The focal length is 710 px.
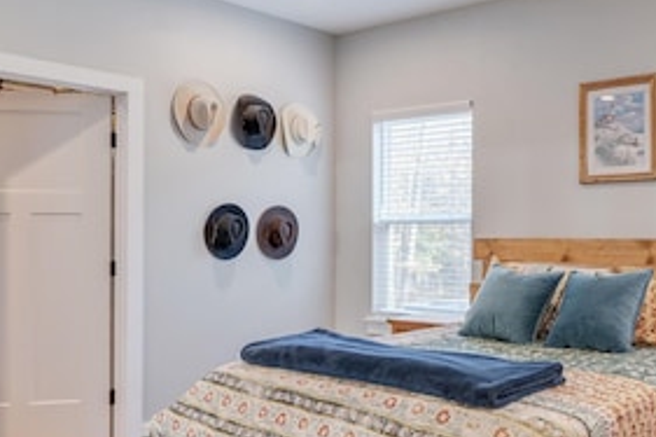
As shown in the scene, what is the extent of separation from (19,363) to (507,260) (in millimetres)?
2848

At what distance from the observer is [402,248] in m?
4.96

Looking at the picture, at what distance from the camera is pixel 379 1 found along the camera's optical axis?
15.0 feet

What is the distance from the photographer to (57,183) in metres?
4.51

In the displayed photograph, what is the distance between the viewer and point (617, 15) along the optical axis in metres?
3.78

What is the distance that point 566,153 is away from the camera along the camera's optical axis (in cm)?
401

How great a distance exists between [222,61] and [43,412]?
2.32 m

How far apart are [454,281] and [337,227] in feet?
3.62

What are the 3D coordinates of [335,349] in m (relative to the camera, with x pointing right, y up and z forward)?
(0.04, -0.44, 2.42)

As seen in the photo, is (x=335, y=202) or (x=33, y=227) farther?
(x=335, y=202)

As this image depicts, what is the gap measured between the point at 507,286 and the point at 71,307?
2568 millimetres

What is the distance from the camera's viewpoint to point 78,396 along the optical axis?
4.45m

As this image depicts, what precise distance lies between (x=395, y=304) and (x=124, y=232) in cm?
179

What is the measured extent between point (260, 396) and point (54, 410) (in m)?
2.42

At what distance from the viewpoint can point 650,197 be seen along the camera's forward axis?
142 inches

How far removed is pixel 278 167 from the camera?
504 cm

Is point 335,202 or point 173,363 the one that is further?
point 335,202

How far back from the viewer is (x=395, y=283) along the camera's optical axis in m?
5.00

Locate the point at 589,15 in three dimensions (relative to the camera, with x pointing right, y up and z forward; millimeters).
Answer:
(1515, 1183, 3911)

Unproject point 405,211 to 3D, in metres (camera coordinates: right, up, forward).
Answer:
(0.56, 0.05, 4.96)

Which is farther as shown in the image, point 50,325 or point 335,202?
point 335,202
